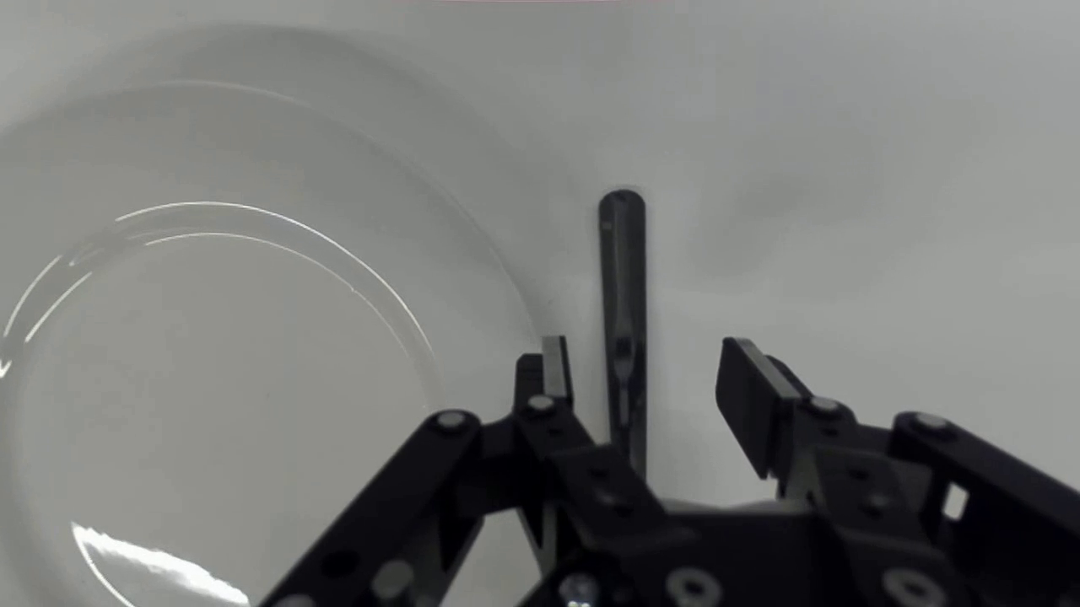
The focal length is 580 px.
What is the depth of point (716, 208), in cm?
19.6
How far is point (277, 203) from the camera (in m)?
0.20
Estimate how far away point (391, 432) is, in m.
0.20
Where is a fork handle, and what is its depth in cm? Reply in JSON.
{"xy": [623, 261], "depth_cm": 19.9}
